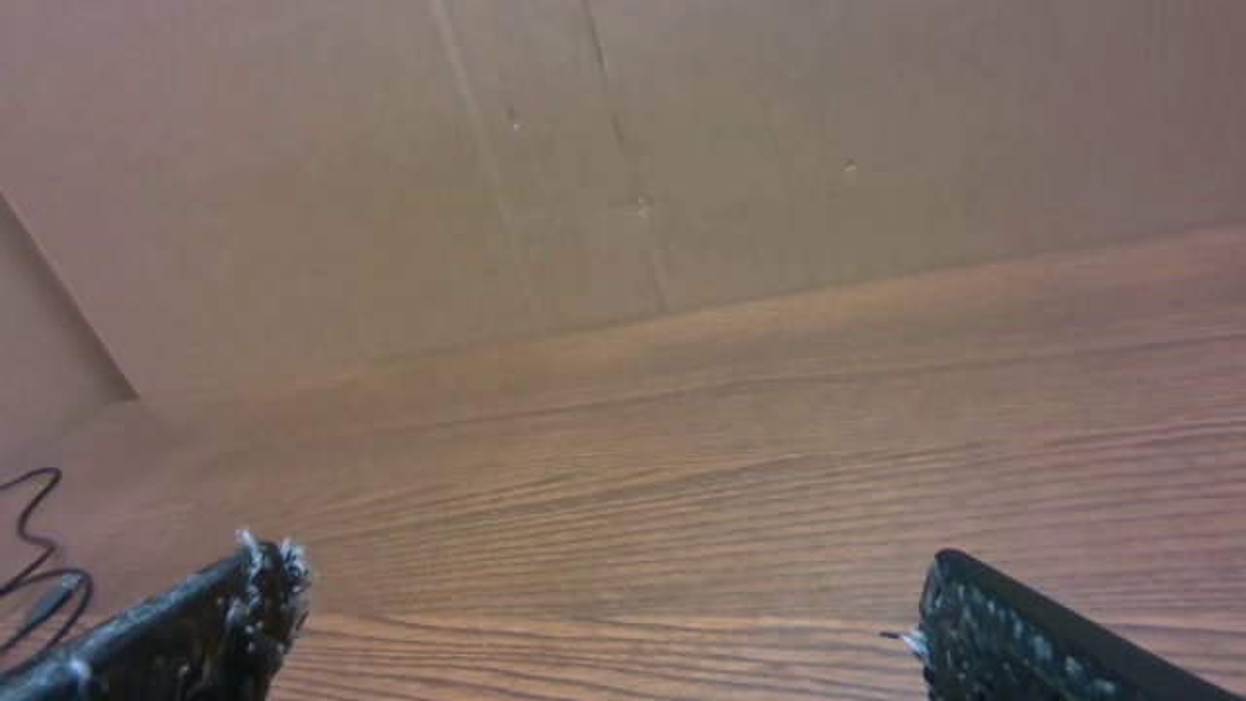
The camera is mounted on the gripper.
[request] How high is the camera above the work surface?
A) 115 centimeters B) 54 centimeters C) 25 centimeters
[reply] C) 25 centimeters
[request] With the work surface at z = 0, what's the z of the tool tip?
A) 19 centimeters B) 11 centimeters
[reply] A) 19 centimeters
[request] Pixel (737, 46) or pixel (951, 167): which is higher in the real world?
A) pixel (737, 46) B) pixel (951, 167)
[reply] A) pixel (737, 46)
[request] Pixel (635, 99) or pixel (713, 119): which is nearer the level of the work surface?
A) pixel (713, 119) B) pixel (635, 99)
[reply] A) pixel (713, 119)
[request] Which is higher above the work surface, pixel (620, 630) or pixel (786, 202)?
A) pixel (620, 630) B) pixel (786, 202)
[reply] B) pixel (786, 202)
